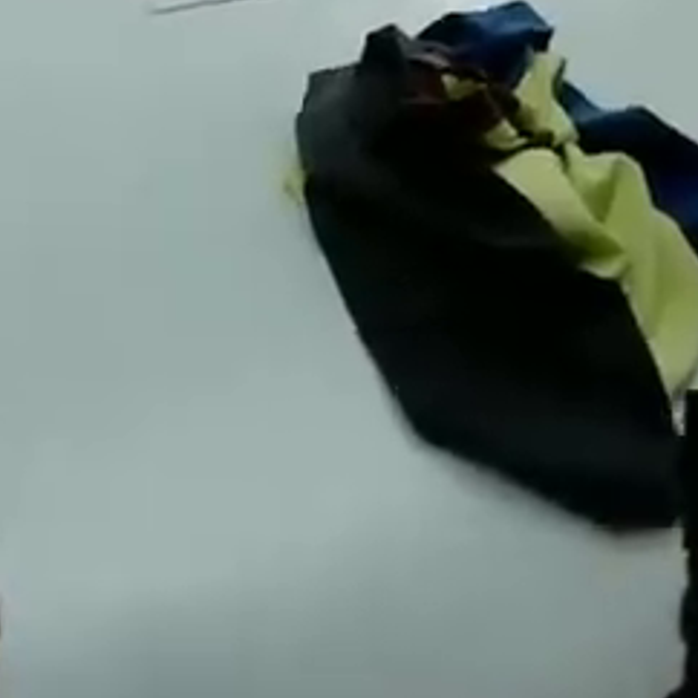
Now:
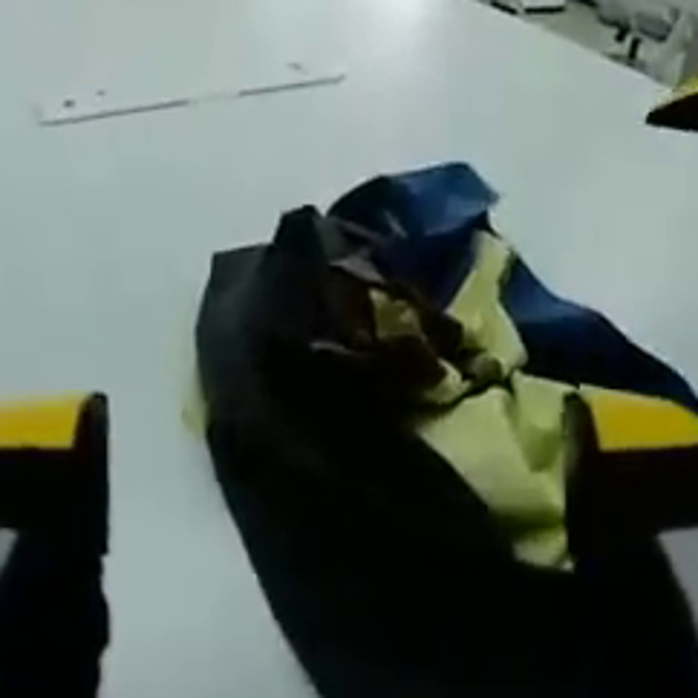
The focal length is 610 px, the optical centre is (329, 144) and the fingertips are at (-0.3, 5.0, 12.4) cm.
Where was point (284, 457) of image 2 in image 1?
[373, 200]
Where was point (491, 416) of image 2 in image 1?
[550, 171]
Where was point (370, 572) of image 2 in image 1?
[450, 289]
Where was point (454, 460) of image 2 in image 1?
[522, 190]
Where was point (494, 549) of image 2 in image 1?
[562, 262]
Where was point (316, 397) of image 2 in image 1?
[400, 151]
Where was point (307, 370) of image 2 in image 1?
[393, 132]
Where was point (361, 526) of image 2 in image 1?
[442, 248]
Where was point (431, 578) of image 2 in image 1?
[505, 293]
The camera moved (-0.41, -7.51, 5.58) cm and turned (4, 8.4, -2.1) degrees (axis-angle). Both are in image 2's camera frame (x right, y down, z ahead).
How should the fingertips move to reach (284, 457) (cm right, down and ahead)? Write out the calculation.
In image 1: (373, 200)
Lens distortion: too large to triangulate
Estimated depth ≈ 20.5 cm
Right of the camera ≈ -1.7 cm
Down from the camera ≈ 11.6 cm
Offset = (right, down, depth) - fingertips = (-1.7, 11.6, 20.5) - (-0.3, 5.0, 12.4) = (-1.4, 6.6, 8.1) cm
Between the fingers? no
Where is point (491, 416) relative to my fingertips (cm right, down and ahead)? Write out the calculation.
In image 1: (550, 171)
Lens distortion: too large to triangulate
Estimated depth ≈ 21.2 cm
Right of the camera ≈ 6.2 cm
Down from the camera ≈ 10.5 cm
Offset = (right, down, depth) - fingertips = (6.2, 10.5, 21.2) - (-0.3, 5.0, 12.4) = (6.5, 5.5, 8.8) cm
Between the fingers? no
